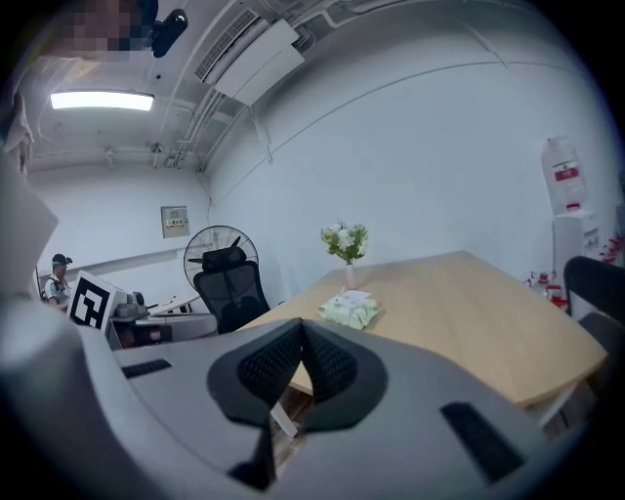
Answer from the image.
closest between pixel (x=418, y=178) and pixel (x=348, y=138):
Pixel (x=418, y=178).
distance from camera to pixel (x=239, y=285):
1.073m.
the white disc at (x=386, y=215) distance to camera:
No white disc in this image.
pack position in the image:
(x=349, y=311)
